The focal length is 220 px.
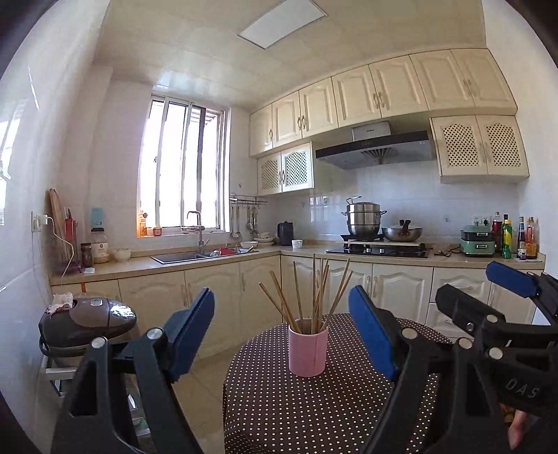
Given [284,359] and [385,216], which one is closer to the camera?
[284,359]

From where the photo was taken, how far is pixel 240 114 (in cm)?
220.9

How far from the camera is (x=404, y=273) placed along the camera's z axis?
1.15 m

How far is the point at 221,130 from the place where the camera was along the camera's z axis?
7.017 feet

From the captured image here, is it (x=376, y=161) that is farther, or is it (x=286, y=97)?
(x=286, y=97)

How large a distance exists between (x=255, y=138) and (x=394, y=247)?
186.7 centimetres

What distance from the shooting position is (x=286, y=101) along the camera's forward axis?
1.95m

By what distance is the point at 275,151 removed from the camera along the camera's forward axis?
218.8 cm

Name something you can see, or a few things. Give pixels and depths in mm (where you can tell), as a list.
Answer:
- rice cooker (87,320)
- pink cup (308,350): 353 mm
- steel steamer pot (364,218): 1551 mm
- sink (181,257)
- brown polka-dot cloth (314,411): 253 mm

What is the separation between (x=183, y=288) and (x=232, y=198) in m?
1.20

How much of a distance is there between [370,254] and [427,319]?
23.37 inches

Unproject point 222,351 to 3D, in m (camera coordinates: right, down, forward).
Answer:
(-0.436, 0.892, 1.407)

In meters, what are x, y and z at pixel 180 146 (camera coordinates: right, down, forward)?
(-0.967, -0.847, 1.802)

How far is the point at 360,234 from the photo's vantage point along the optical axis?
1581 millimetres

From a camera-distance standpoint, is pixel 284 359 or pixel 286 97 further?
pixel 286 97

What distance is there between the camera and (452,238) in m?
1.32

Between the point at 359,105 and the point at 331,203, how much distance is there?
991 mm

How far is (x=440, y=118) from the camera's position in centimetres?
109.4
